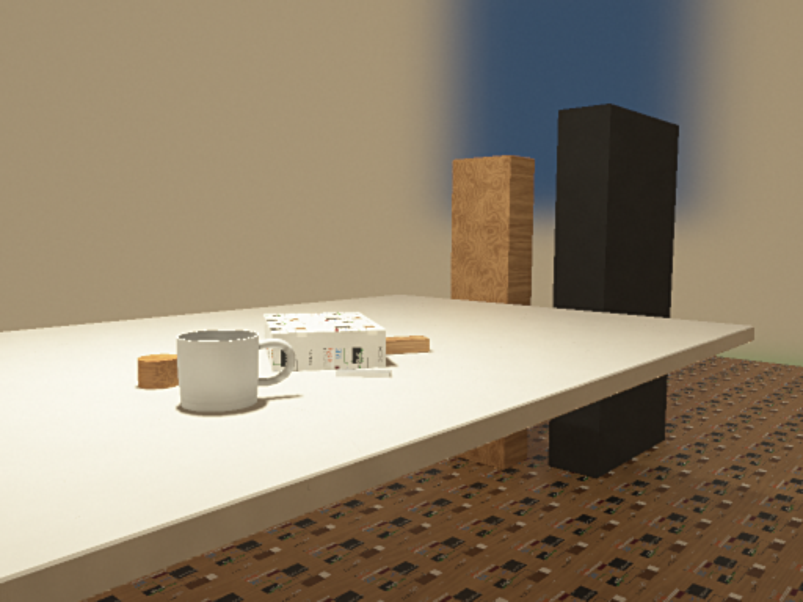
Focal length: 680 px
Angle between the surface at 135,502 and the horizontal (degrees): 0
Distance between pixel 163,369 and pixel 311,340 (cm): 19
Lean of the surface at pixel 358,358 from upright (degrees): 0
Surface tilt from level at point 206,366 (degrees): 88
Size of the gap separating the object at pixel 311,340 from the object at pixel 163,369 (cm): 12
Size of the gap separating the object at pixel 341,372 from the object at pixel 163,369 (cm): 19
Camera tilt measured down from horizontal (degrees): 6
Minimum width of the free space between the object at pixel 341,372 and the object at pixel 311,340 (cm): 3
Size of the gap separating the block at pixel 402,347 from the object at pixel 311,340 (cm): 1
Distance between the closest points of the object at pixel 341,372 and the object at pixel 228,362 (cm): 10
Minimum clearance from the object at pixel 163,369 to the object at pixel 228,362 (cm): 6
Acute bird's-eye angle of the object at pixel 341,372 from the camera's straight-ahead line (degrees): 87
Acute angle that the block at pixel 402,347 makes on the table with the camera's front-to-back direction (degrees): 69
